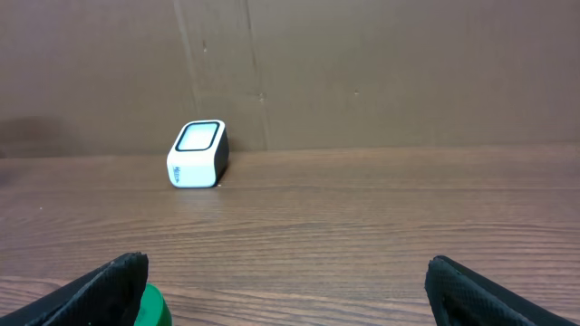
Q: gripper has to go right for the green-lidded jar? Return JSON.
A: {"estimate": false}
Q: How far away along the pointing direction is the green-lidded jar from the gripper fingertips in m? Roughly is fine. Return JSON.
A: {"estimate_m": 0.07}
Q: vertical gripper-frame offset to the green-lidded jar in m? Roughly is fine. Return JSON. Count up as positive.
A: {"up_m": -0.11}
